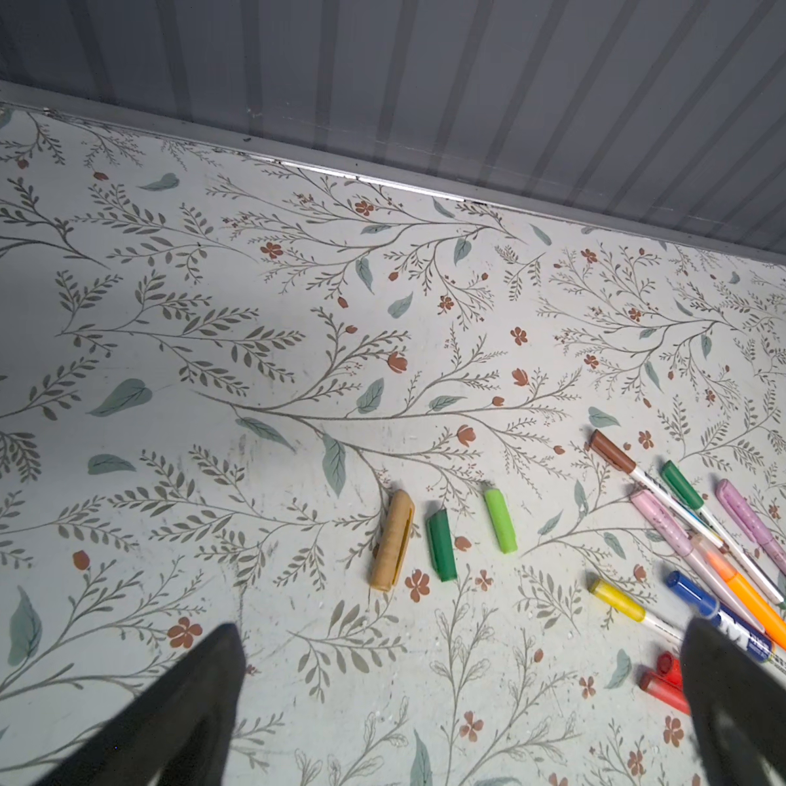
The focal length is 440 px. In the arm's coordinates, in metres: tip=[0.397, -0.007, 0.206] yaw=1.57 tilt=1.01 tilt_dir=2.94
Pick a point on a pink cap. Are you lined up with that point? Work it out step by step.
Pink cap: at (644, 500)
Going straight down, the gripper lands at: (352, 654)
Offset right in the image ≈ 0.218 m
Offset up in the image ≈ 0.099 m
Image right, in the arm's axes = (cos(yaw), sin(yaw)) = (cos(1.57), sin(1.57)) = (0.001, 1.000)
Image up, in the arm's axes = (-sin(yaw), cos(yaw)) = (-1.000, 0.001)
Move = offset right × image right + offset up × image up = 0.218 × (0.001, 1.000) + 0.099 × (-1.000, 0.001) = (-0.099, 0.218) m
Target = tip + move = (0.397, -0.007) + (-0.099, 0.218) = (0.298, 0.211) m
Length of the move = √((-0.099)² + 0.218²) = 0.239 m
Lined up (within 0.02 m)? 0.239 ≥ 0.02, so no
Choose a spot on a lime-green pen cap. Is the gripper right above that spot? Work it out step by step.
Lime-green pen cap: at (496, 503)
Going straight down, the gripper lands at: (352, 654)
Offset right in the image ≈ 0.089 m
Offset up in the image ≈ 0.087 m
Image right, in the arm's axes = (cos(yaw), sin(yaw)) = (cos(1.57), sin(1.57)) = (0.001, 1.000)
Image up, in the arm's axes = (-sin(yaw), cos(yaw)) = (-1.000, 0.001)
Move = offset right × image right + offset up × image up = 0.089 × (0.001, 1.000) + 0.087 × (-1.000, 0.001) = (-0.087, 0.089) m
Target = tip + move = (0.397, -0.007) + (-0.087, 0.089) = (0.310, 0.082) m
Length of the move = √((-0.087)² + 0.089²) = 0.124 m
Lined up (within 0.02 m)? 0.124 ≥ 0.02, so no
